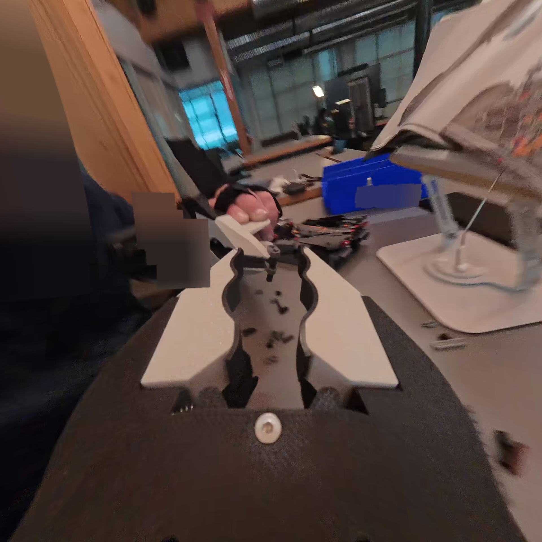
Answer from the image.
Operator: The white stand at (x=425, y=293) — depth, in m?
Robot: about 0.323m
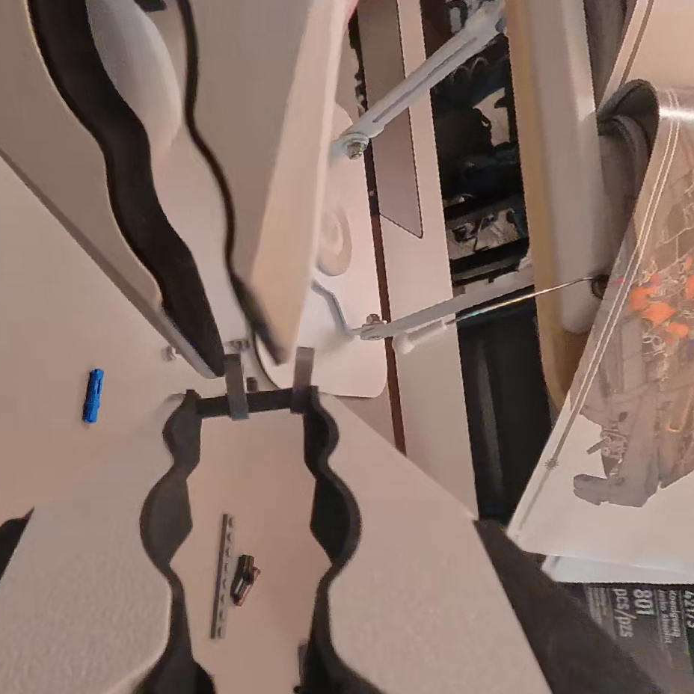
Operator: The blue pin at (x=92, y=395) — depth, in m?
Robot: about 0.244m
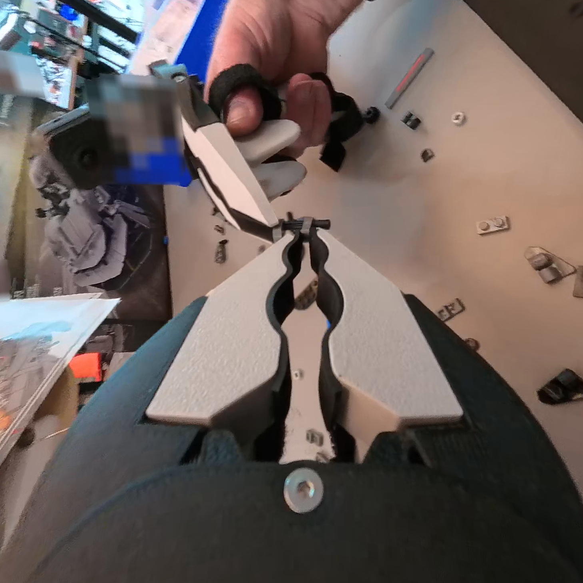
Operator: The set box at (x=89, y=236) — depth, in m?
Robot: about 0.490m
